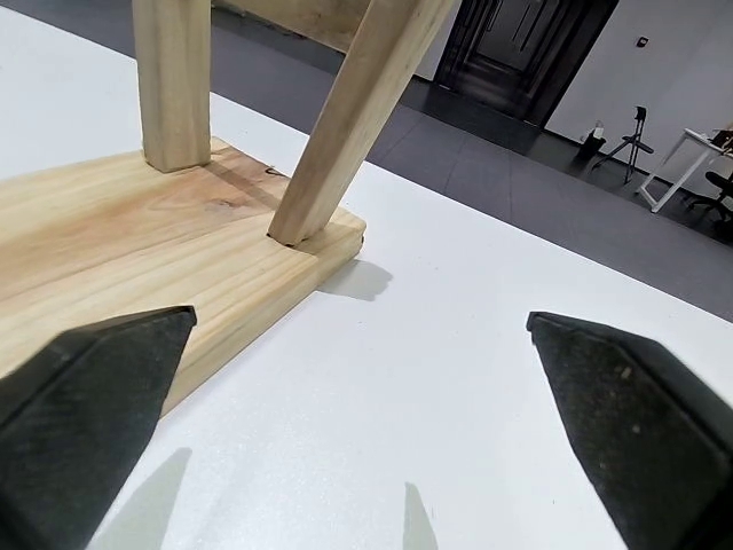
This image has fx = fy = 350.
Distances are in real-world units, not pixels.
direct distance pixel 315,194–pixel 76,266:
111 mm.
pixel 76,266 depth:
150 mm.
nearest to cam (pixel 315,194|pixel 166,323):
Pixel 166,323.
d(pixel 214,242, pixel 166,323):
112 mm.
